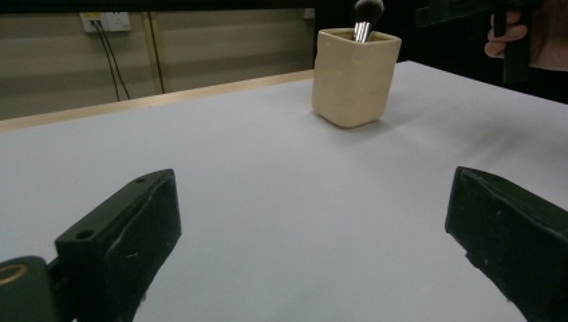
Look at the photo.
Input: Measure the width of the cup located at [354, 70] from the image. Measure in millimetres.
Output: Approx. 98 mm.
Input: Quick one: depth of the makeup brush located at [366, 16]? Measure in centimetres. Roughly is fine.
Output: Approx. 38 cm.
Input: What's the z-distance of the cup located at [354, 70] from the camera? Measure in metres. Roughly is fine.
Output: Approx. 0.33 m.
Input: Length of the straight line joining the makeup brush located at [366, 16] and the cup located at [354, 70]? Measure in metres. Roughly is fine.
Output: Approx. 0.10 m.
